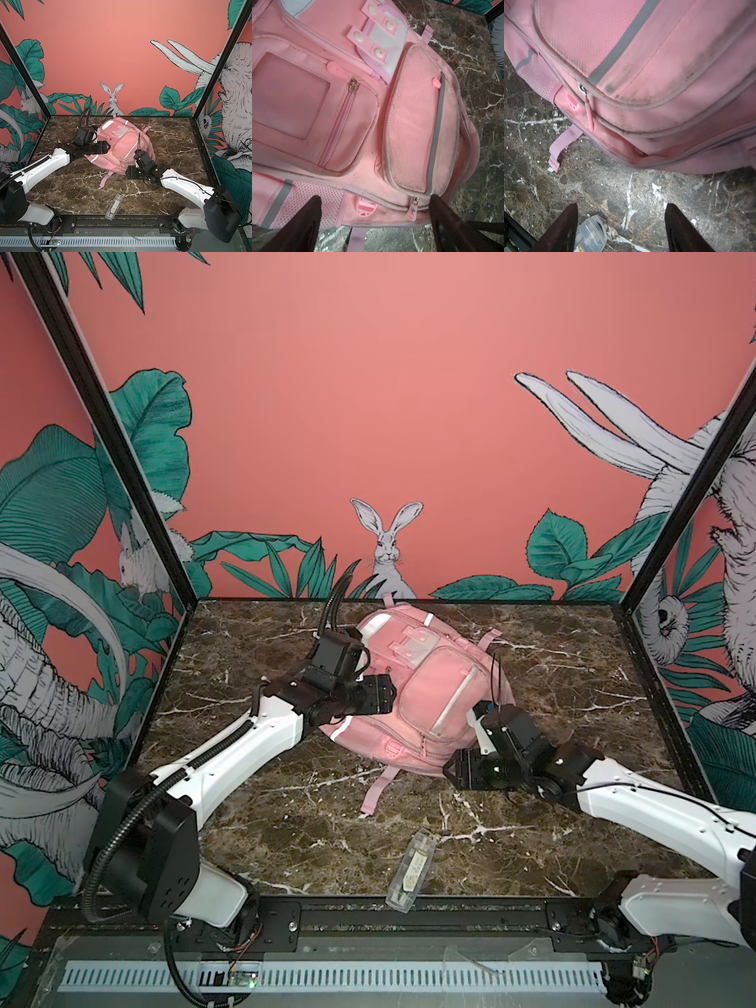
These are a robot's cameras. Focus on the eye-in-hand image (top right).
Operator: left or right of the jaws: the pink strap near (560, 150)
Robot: Left!
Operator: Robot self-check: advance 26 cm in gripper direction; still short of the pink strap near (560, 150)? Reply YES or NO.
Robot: NO
